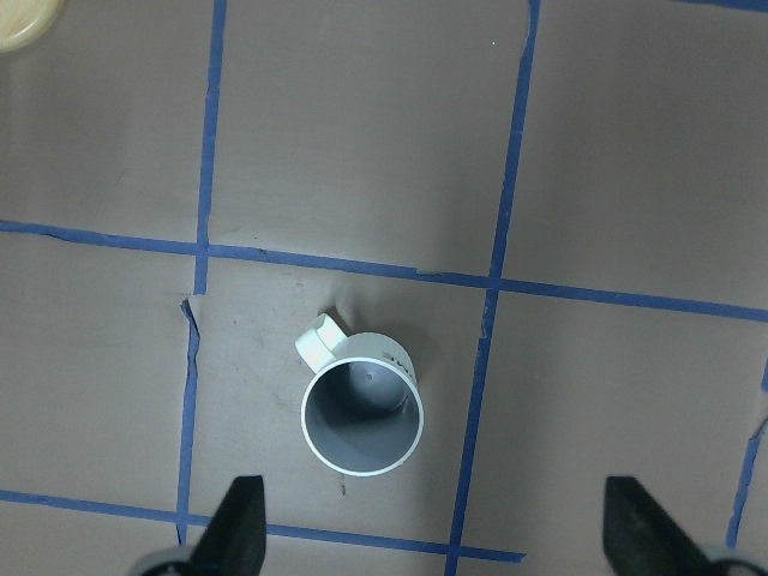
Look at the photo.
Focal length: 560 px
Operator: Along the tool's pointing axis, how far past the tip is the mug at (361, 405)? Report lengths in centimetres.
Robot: 30.9 cm
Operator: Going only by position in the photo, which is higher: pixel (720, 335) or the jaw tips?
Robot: pixel (720, 335)
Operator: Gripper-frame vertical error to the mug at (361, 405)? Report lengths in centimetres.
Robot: down: 7.4 cm
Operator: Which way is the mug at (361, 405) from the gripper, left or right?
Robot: left
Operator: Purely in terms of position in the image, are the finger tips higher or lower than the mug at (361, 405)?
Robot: lower
